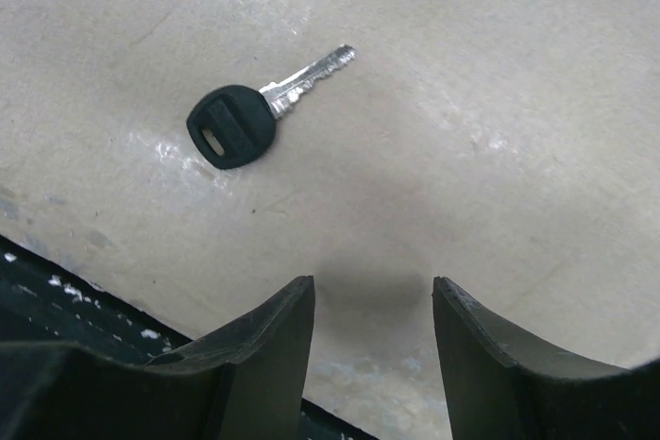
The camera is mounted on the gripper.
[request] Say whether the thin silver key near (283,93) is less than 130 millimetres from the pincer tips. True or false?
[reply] true
